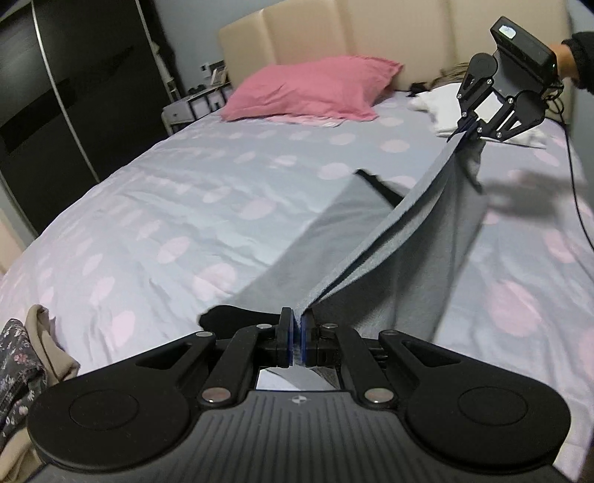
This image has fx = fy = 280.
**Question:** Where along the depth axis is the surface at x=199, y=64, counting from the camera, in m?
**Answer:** ~1.695 metres

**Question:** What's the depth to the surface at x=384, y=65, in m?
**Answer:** ~0.854 metres

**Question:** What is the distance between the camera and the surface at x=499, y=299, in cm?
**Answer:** ~24.9 centimetres

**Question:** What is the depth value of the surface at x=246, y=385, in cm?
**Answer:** ~6.6 centimetres

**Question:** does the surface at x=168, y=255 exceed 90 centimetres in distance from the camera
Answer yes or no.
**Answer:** no

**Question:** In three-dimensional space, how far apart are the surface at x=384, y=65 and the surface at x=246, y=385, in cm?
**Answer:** ~113.0 centimetres

